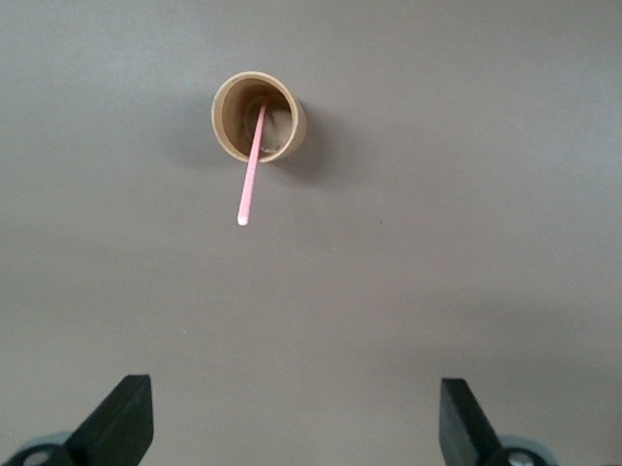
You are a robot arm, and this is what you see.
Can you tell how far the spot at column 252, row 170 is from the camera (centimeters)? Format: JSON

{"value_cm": 45.2}

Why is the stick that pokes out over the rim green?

The stick isn't green; it's pink.

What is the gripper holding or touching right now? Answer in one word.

Nothing

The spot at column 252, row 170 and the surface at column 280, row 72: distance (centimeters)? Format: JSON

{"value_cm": 16.6}

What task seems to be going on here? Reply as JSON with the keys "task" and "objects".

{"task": "putting a stick into a cup or taking it out", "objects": ["cup", "pink stick"]}

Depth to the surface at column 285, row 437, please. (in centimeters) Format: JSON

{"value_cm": 63.3}

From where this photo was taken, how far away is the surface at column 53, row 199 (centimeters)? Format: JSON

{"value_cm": 59.9}

